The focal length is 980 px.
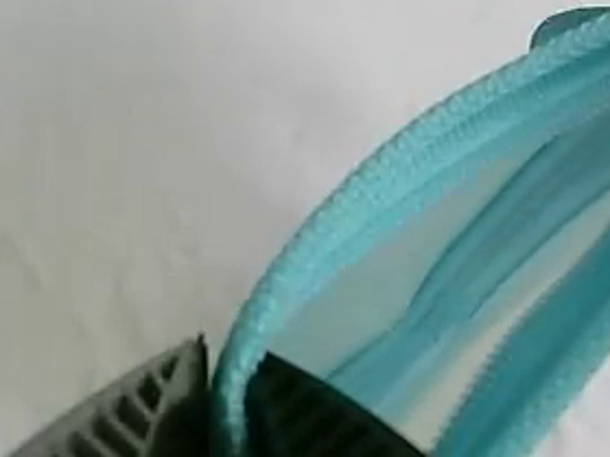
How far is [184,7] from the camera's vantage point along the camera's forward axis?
0.377 metres

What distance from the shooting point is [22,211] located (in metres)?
0.347

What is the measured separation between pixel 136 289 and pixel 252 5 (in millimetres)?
120

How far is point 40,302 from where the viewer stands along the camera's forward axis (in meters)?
0.337

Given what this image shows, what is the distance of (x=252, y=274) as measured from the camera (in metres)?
0.344

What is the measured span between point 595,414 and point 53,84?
0.224m

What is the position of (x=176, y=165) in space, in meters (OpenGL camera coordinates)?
(-0.047, 0.023, -0.356)

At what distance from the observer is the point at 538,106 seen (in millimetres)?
159

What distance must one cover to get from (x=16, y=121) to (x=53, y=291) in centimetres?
6.7

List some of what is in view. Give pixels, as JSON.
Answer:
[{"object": "pouch", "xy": [530, 204]}]

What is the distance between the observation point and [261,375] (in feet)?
0.429

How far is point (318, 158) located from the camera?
0.360 metres

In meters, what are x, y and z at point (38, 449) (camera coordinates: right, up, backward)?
(-0.030, -0.025, -0.114)

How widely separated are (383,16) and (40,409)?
192mm

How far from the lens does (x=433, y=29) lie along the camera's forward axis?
14.94 inches
